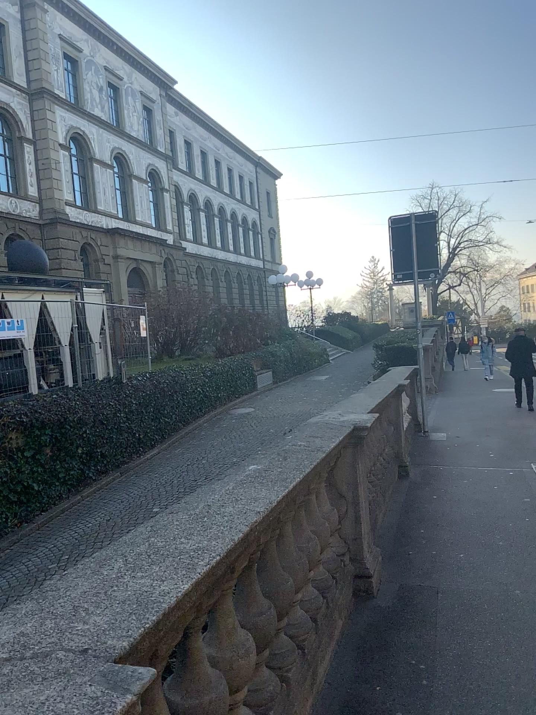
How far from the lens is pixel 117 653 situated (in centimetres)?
101

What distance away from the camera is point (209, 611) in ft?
6.14

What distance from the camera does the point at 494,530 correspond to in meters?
4.62

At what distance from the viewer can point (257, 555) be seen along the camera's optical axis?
88.3 inches

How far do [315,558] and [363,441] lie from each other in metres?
1.04

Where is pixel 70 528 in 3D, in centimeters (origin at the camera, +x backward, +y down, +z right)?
(-174, 52, -58)

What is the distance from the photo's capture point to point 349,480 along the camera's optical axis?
11.5ft

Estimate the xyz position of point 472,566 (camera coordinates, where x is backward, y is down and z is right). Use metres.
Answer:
(-3.97, 1.45, 1.37)

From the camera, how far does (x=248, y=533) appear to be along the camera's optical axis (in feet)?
5.42

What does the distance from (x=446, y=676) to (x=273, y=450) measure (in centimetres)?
132

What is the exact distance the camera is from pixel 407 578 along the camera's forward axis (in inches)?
151

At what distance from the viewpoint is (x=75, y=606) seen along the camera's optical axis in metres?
1.16

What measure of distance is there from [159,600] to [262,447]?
165 centimetres

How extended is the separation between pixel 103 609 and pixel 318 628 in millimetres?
1972

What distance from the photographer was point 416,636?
3.10 metres

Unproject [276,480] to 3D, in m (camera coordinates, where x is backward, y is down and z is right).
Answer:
(-2.19, 0.48, 0.04)
